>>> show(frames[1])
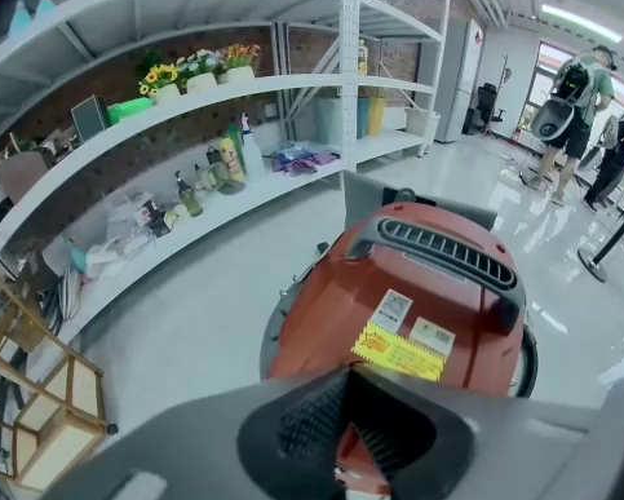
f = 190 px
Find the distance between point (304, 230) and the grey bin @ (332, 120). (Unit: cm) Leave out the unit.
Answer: 73.5
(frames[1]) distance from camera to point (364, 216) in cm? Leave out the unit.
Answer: 35.4
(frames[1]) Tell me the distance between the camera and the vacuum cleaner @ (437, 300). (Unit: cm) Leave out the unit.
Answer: 12.5
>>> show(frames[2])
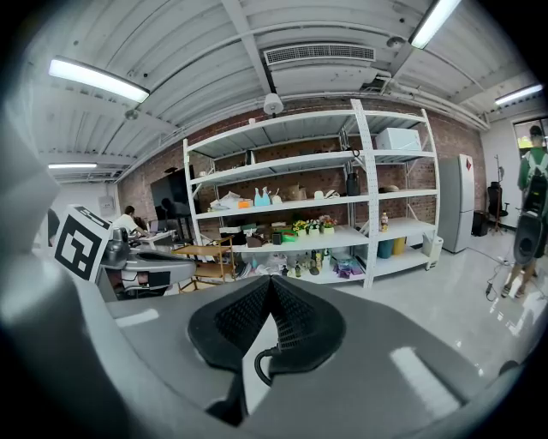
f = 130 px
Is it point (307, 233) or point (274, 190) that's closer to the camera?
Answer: point (307, 233)
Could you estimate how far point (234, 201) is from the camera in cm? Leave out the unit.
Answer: 158.1
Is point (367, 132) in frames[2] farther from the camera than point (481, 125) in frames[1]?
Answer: No.
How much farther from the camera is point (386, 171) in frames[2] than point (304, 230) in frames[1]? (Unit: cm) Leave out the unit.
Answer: 56.0
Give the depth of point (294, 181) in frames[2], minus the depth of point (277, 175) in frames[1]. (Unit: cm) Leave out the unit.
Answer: 79.1
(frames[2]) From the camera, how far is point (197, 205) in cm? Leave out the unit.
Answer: 157.3
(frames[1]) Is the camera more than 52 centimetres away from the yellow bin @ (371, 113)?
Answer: Yes.
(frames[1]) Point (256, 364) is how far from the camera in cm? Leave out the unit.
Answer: 50.2
